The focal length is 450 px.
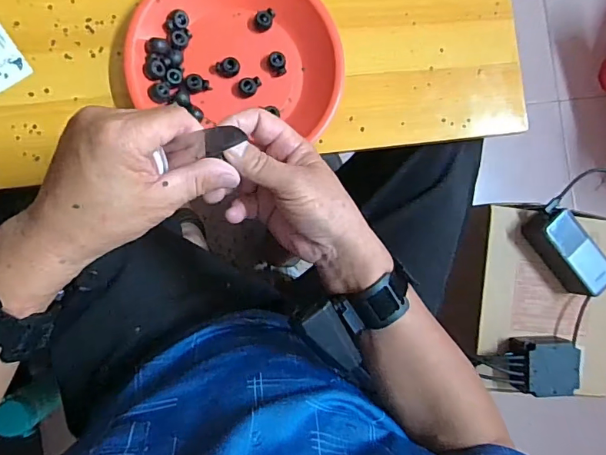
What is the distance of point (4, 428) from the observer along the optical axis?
2.129 feet

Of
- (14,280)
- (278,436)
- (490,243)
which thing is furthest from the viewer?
(490,243)

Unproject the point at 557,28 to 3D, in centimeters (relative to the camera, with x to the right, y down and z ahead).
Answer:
(55.5, -43.3, 98.5)

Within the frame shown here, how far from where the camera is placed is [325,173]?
346 millimetres

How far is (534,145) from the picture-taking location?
3.444 feet

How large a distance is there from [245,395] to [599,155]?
1.025 meters

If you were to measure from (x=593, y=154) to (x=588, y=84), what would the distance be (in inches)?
6.15

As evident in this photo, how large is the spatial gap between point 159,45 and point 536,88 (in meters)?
0.911

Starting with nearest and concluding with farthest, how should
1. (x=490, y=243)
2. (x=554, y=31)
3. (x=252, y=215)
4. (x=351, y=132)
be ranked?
(x=252, y=215)
(x=351, y=132)
(x=490, y=243)
(x=554, y=31)

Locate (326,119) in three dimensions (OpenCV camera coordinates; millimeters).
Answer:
(23, -104, 436)

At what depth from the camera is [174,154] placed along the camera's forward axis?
1.019 ft

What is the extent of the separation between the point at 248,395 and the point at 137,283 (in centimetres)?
20.4

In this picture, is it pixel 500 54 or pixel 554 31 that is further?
pixel 554 31

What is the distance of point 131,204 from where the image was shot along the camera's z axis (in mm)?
282

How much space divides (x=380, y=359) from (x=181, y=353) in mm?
182

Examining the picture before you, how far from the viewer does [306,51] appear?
17.50 inches

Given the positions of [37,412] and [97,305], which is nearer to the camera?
[97,305]

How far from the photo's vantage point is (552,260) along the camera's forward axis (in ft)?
2.154

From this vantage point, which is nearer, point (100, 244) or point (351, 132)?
point (100, 244)

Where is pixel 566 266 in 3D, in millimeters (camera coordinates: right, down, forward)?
(373, 55, 641)

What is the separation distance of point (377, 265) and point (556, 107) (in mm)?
875

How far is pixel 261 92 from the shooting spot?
448 mm

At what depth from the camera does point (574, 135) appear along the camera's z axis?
3.293 feet
